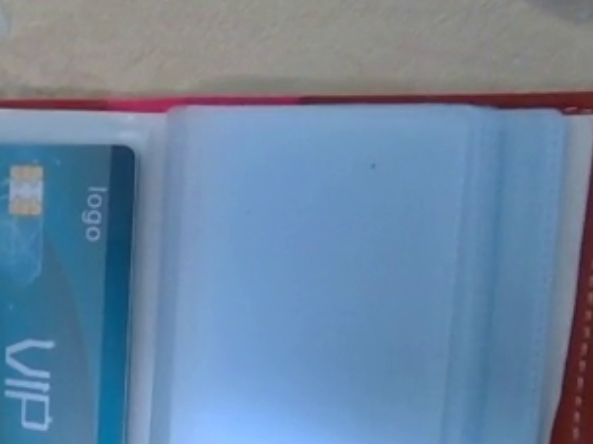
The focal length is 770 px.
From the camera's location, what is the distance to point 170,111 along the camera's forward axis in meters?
0.167

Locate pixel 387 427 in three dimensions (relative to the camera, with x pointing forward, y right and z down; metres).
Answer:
(0.145, 0.017, 0.039)

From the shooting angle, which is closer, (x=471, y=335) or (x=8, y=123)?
(x=471, y=335)

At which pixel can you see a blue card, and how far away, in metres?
[26,337], 0.164 metres

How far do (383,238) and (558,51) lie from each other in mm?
44

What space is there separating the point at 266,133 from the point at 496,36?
0.045 metres

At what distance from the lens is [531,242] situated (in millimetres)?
146

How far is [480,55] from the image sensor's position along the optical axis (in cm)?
15.2

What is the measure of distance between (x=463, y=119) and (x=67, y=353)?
9.3 centimetres

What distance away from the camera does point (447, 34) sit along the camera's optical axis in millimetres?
154

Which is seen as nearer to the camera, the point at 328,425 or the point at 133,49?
the point at 328,425

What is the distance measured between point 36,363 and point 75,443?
0.020 metres

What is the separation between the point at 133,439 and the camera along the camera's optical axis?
6.35 inches

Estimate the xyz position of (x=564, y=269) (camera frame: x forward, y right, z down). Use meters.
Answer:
(0.145, 0.047, 0.009)

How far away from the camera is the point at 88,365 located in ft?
0.525

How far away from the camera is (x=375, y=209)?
5.86 inches

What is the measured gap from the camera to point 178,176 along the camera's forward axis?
0.543 ft
